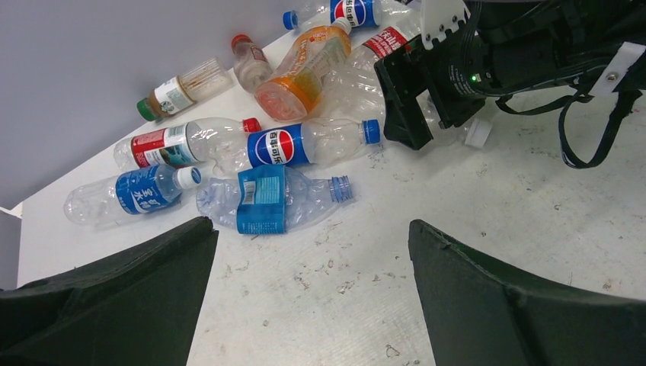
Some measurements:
Prompt: How wide must the gripper open to fit around the bottle seen at (129, 194) in mm?
Response: 61 mm.

Prompt: What depth would a depth sensor at the camera report for the bottle seen at (129, 194) in mm?
Response: 467 mm.

Prompt: From end to end, how long is the bottle seen at (129, 194) in mm?
Response: 218 mm.

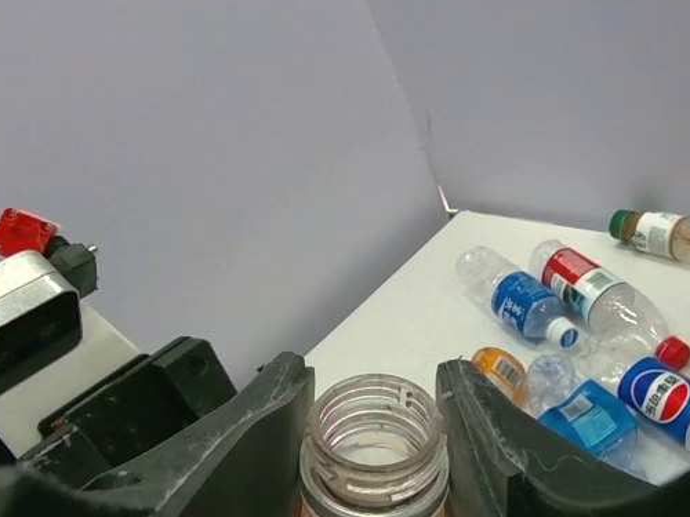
Prompt: What depth would a depth sensor at the camera report for the white cap seen at (560, 331) in mm?
Response: 665 mm.

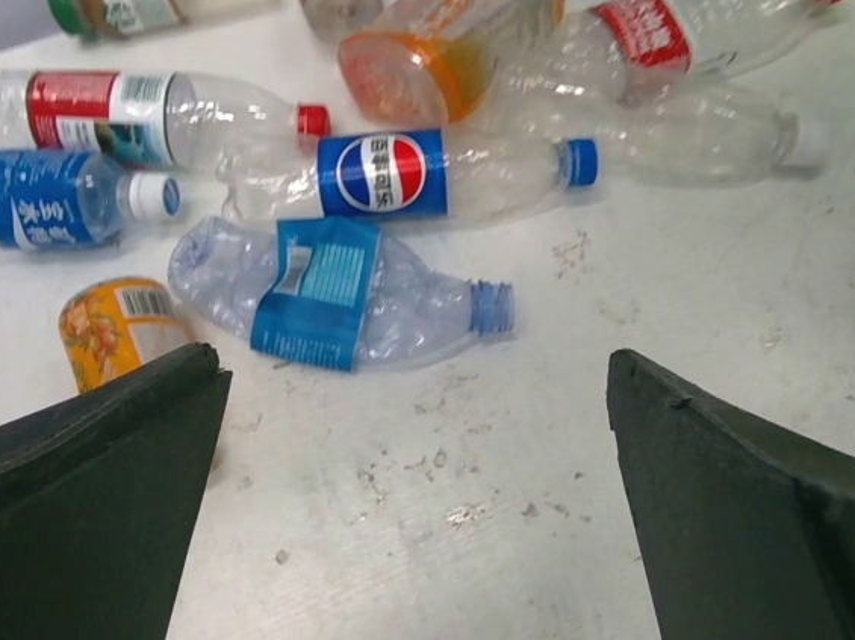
Prompt: What depth would a depth sensor at the camera report for the white cap seen at (155, 189) in mm?
Response: 413 mm.

